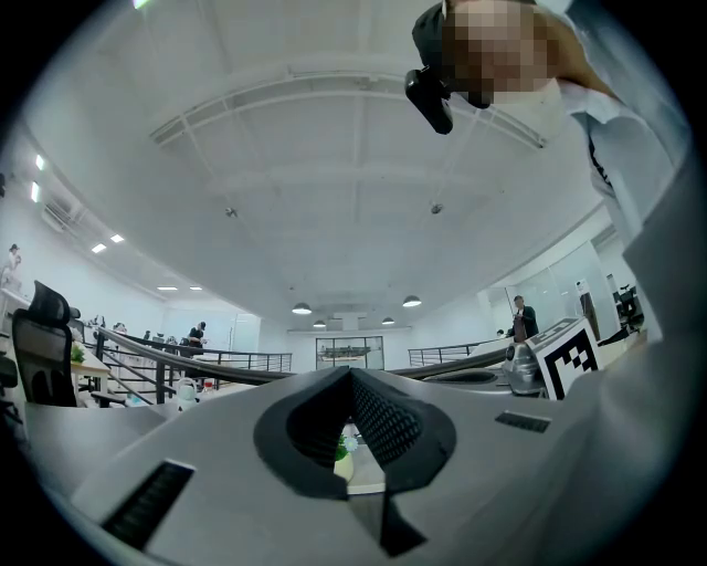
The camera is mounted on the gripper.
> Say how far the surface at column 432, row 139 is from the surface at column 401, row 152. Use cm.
Approximately 48.1 cm.
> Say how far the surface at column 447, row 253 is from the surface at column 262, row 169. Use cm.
Approximately 469.5 cm.
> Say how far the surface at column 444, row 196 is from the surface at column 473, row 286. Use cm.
Approximately 236.5 cm.
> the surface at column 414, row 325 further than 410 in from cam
no
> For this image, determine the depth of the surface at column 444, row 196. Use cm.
Somewhere near 270.8 cm.
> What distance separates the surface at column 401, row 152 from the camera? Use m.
It's about 2.022 m away.
